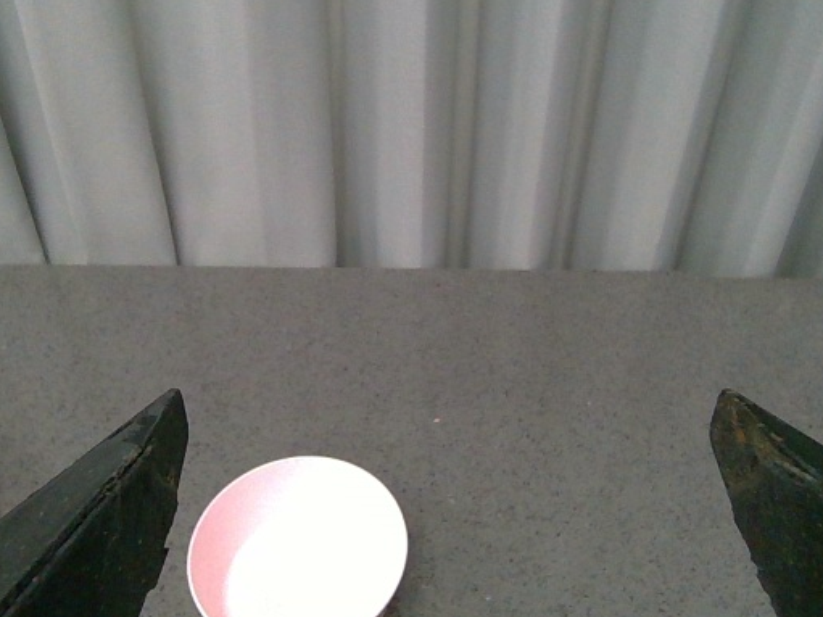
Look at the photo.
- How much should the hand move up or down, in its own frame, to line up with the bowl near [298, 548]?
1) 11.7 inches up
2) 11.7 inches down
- 2
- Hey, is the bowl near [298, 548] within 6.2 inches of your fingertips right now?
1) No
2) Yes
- 1
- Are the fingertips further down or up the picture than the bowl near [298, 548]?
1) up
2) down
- 1
